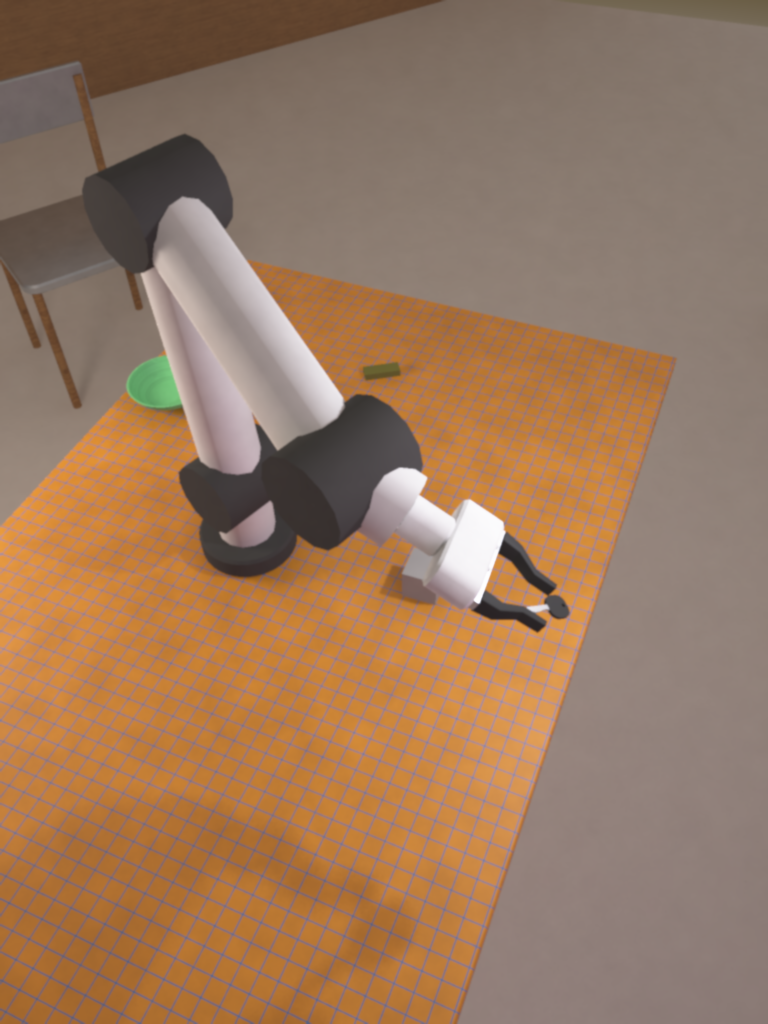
proximity winner the point at (x=433, y=33) vs the point at (x=755, y=630) ... the point at (x=755, y=630)
the block @ (x=381, y=371) z distance from camera ... 1.6 m
range the block @ (x=381, y=371) to the key @ (x=553, y=607) ... 0.8 m
the point at (x=270, y=347) observed depth ... 0.9 m
camera depth of the key @ (x=553, y=607) ... 0.9 m
the point at (x=204, y=523) depth estimate ... 1.3 m
Euclidean distance the point at (x=270, y=347) to the point at (x=355, y=51) ... 4.5 m
more distant of the point at (x=355, y=51) / the point at (x=233, y=564) ... the point at (x=355, y=51)
